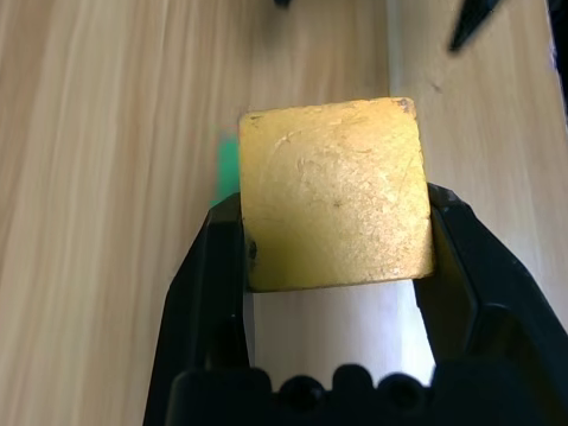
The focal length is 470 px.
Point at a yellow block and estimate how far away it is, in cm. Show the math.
Position in the image: (337, 205)
Edge pixels: (241, 204), (426, 185)
Size in pixels = sqrt((426 - 241)^2 + (204 - 185)^2) = 186 px
Physical size ≈ 4.1 cm
Depth = focal length * physical size / size in pixels = 470 * 4.1 / 186 = 10.4 cm
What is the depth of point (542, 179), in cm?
24.2
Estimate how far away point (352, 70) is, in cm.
27.3
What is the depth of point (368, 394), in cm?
6.1
